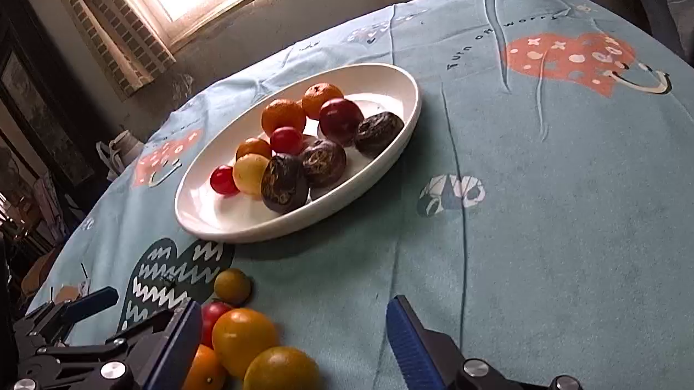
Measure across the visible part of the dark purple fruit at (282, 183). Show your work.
True size ≈ 3.5 cm
Opposite edges: (261, 183), (307, 183)
Size in the image = 307 - 261 = 46 px
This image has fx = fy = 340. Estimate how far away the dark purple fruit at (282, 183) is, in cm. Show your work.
Distance from the camera = focal length · true size / size in the image = 340 · 3.5 / 46 = 25.9 cm
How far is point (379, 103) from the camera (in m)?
0.318
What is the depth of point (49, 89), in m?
1.249
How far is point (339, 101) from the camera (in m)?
0.280
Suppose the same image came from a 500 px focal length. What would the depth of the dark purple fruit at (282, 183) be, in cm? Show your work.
Distance from the camera = focal length · true size / size in the image = 500 · 3.5 / 46 = 38.0 cm
